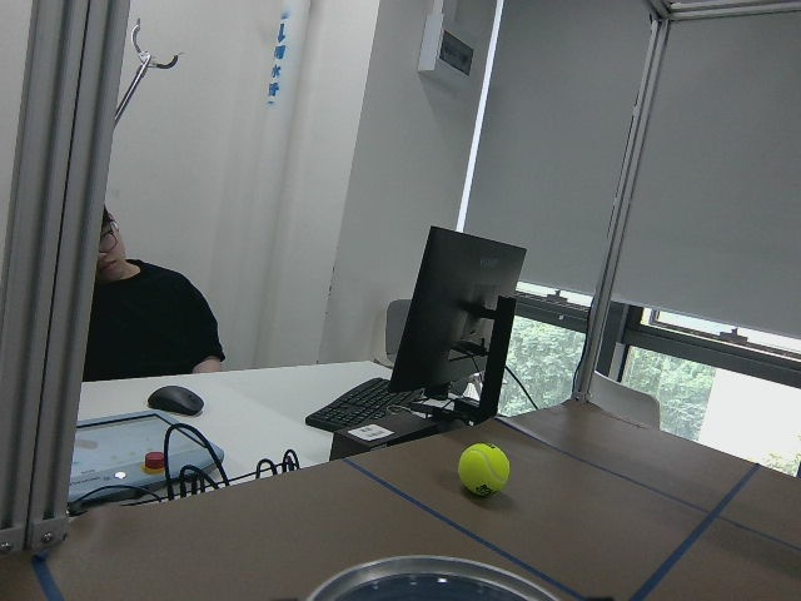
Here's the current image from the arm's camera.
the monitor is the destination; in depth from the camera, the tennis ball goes farther
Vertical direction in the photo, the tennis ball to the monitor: up.
